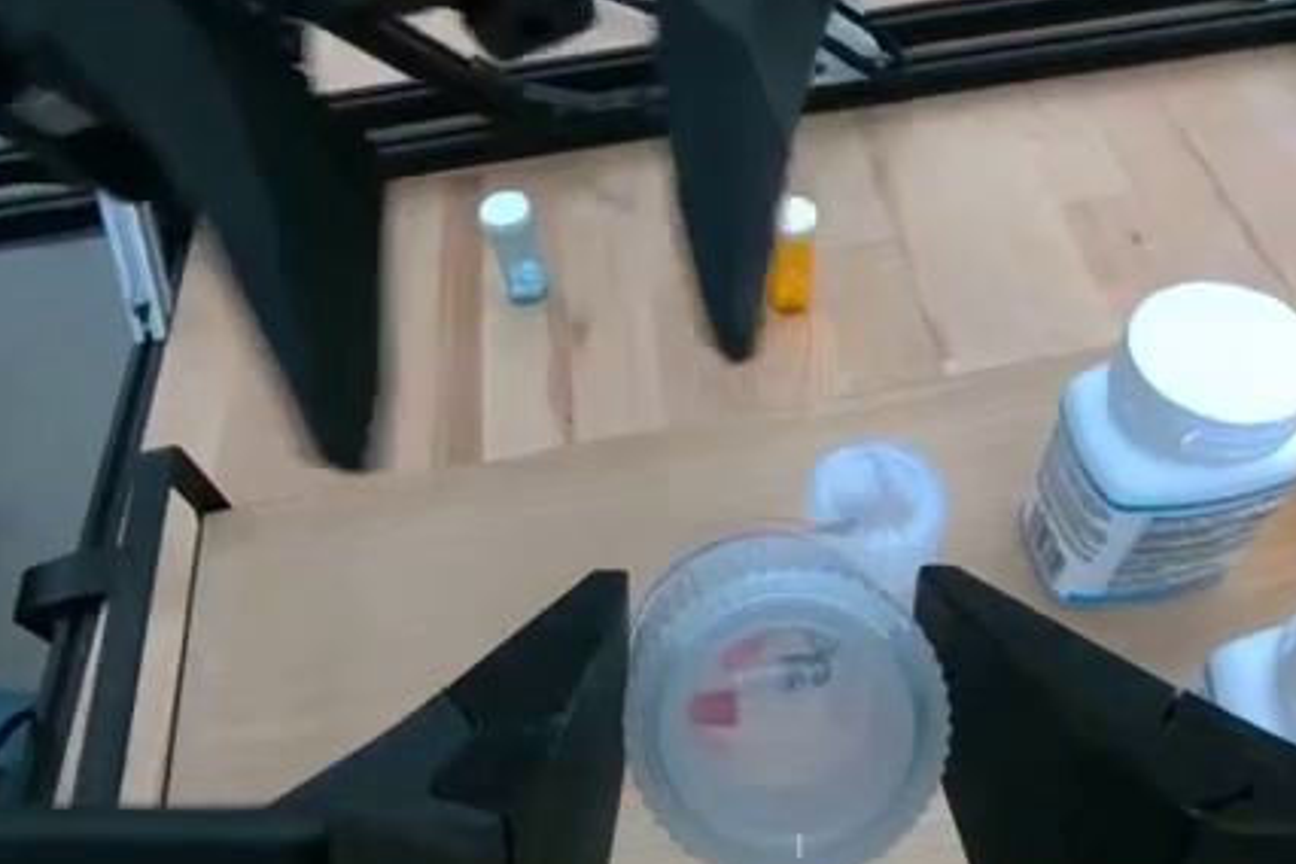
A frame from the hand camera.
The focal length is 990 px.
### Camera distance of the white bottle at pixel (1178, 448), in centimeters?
Estimated at 20.5 cm.

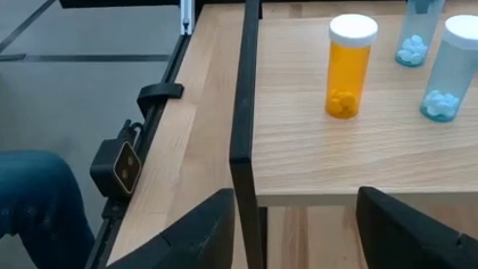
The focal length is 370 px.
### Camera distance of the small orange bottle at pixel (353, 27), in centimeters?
Estimated at 20.4 cm.

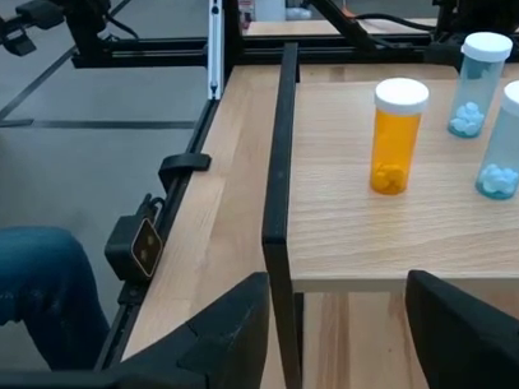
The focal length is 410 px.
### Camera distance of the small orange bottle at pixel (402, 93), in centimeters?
Estimated at 20.5 cm.

